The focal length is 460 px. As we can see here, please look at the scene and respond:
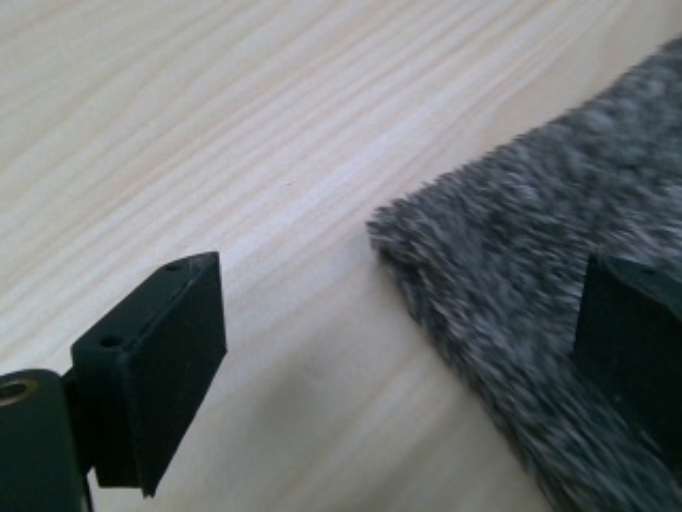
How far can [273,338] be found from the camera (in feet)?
0.415

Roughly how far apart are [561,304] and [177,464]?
101 mm

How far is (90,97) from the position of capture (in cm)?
16.5

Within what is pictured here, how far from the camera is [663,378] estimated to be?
7.1cm

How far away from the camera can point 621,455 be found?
90 millimetres

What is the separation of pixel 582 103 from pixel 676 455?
0.410 ft

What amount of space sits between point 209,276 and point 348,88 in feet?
0.326

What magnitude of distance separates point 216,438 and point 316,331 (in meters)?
0.036

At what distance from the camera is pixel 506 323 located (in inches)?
4.19

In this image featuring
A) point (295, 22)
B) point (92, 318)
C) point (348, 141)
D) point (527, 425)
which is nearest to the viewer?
point (527, 425)

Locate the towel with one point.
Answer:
(634,193)

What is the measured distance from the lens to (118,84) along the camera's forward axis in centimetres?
16.7

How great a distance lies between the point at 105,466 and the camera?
2.62 inches

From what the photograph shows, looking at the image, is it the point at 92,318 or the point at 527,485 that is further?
the point at 92,318

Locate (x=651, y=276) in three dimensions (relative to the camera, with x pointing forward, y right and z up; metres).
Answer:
(0.080, 0.055, -0.004)

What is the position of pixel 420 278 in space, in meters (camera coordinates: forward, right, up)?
(0.115, 0.020, -0.006)

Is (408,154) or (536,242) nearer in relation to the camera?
(536,242)

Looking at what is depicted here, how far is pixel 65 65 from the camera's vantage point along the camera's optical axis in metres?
0.173
